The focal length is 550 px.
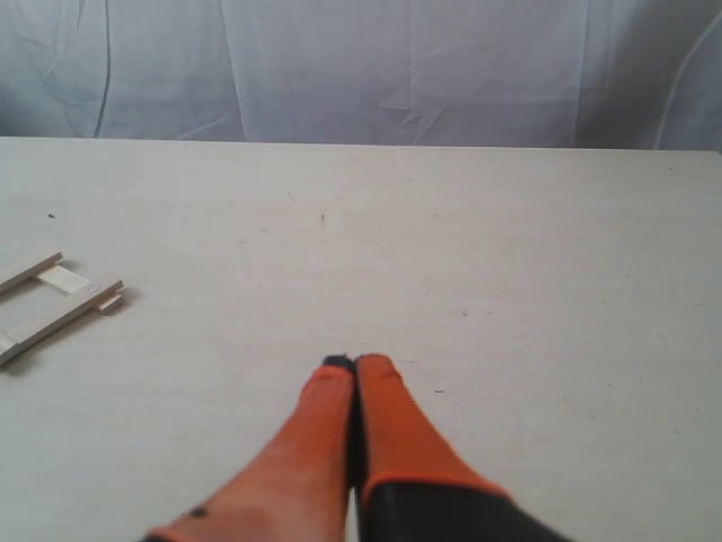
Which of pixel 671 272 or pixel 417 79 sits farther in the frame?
pixel 417 79

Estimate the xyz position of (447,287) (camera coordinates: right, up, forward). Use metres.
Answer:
(0.070, -0.032, 0.441)

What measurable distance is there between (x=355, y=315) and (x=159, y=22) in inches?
21.77

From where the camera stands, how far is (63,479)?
0.998 feet

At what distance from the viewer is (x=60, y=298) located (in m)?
0.437

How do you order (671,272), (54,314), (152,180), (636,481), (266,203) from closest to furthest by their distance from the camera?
(636,481) < (54,314) < (671,272) < (266,203) < (152,180)

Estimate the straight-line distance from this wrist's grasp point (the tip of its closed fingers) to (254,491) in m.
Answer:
0.054

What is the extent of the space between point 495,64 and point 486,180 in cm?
20.7

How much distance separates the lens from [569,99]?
2.417 ft

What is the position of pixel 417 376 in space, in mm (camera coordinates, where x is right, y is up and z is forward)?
(38, -84, 362)

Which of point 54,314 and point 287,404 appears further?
point 54,314

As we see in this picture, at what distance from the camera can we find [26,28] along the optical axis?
784 millimetres

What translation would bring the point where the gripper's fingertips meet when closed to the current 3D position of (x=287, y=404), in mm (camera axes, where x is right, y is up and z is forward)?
(-44, -65, 224)

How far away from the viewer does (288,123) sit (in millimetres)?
801

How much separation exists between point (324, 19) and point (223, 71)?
0.161m

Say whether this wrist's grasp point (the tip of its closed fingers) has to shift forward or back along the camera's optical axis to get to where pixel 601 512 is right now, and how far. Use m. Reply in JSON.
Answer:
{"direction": "forward", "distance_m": 0.164}

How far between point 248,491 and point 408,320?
0.346m

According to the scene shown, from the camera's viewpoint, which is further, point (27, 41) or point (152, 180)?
point (27, 41)

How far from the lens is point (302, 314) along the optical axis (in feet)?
1.364

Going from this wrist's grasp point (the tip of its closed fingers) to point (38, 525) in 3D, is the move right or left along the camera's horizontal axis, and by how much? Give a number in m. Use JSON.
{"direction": "left", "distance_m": 0.161}

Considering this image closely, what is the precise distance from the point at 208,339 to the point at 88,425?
0.091 metres

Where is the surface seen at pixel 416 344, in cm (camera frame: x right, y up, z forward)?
(4.0, -6.8, 38.6)

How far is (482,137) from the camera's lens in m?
0.777

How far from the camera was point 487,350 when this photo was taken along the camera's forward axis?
1.251 feet

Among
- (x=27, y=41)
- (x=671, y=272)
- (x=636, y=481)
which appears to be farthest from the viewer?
(x=27, y=41)

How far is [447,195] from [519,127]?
0.839 feet

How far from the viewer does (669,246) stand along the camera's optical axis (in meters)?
0.486
